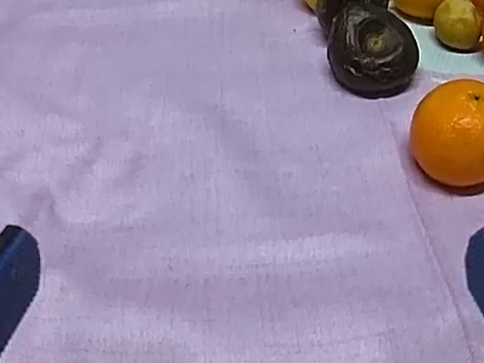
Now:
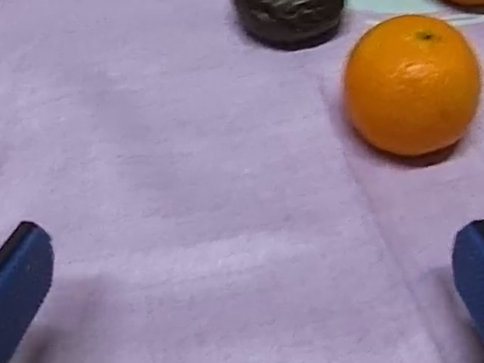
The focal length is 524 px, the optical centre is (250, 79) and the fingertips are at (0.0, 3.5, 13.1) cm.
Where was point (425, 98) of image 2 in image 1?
[470, 145]
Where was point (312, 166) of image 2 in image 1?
[382, 191]
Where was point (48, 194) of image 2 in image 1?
[178, 196]
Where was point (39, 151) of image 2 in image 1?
[170, 162]
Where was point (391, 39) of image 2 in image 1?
[449, 97]
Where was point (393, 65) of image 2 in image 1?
[449, 118]
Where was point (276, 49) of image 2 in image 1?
[360, 97]
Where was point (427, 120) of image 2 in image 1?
[471, 161]
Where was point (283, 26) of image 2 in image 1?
[367, 79]
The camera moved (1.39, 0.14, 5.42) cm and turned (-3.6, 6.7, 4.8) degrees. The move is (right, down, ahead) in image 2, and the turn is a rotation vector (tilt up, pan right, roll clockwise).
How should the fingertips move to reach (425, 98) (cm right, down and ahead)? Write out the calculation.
Same point in image 1: (470, 145)
Lens distortion: too large to triangulate
Estimated depth ≈ 14.5 cm
Right of the camera ≈ 5.0 cm
Down from the camera ≈ 0.5 cm
Offset = (right, down, depth) - fingertips = (5.0, 0.5, 14.5) - (0.0, 3.5, 13.1) = (5.0, -3.0, 1.4) cm
Would the fingertips close on that exact spot? no
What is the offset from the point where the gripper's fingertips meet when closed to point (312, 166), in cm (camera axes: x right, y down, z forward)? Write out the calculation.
Same point in image 1: (382, 191)
Lens distortion: too large to triangulate
Estimated depth ≈ 16.3 cm
Right of the camera = (x - centre x) · depth / focal length = (312 - 250) · 16.3 / 524 = 1.9 cm
Down from the camera = (y - centre y) · depth / focal length = (166 - 79) · 16.3 / 524 = 2.7 cm
Offset = (right, down, depth) - fingertips = (1.9, 2.7, 16.3) - (0.0, 3.5, 13.1) = (1.9, -0.8, 3.2) cm
Would the fingertips close on that exact spot? no
